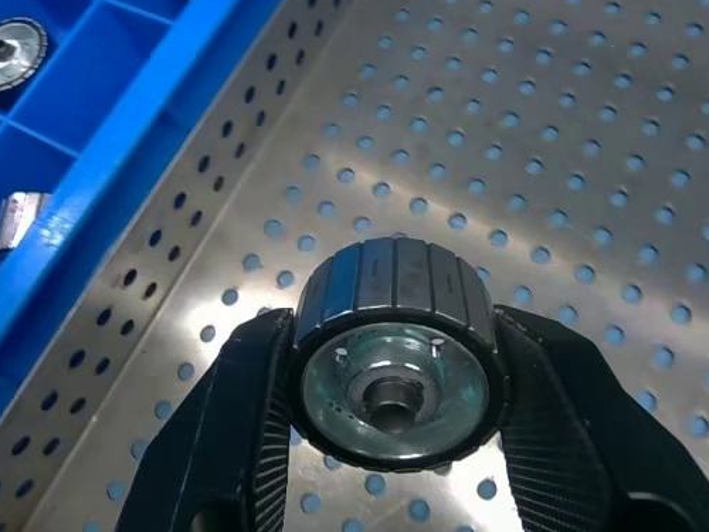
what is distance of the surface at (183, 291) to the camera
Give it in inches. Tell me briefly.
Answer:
From the lens, the surface at (183, 291) is about 9.1 in away.
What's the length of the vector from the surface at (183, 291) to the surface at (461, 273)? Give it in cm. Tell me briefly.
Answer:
The estimated distance from the surface at (461, 273) to the surface at (183, 291) is 16.3 cm.
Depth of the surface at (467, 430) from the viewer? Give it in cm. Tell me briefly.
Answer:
Along the camera's viewing axis, the surface at (467, 430) is 9.1 cm out.
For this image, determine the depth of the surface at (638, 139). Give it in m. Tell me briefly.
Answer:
The distance between the lens and the surface at (638, 139) is 0.233 m.
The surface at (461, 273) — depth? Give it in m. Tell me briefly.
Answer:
From the lens, the surface at (461, 273) is about 0.094 m away.
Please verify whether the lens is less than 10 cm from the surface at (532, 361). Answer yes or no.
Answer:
yes
